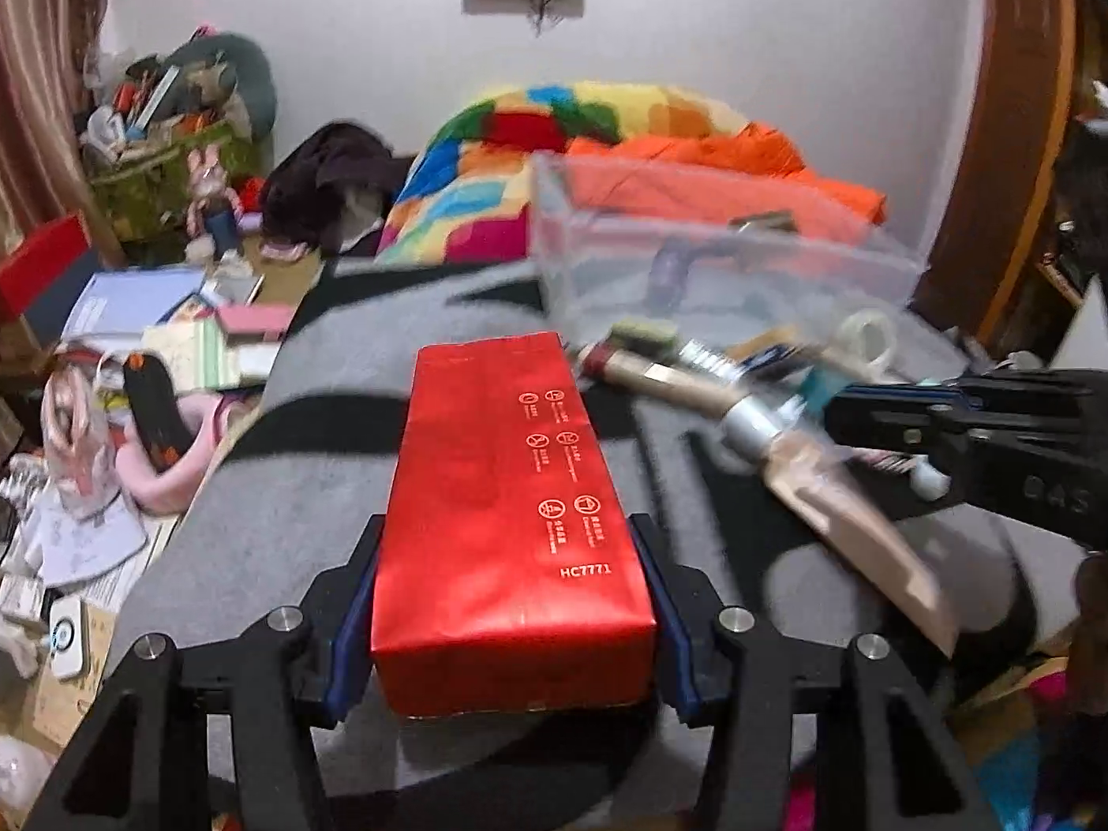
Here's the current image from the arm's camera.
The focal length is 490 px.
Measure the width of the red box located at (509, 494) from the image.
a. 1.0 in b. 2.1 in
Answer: b
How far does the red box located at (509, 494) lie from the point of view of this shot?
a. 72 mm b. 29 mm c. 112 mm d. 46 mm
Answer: c
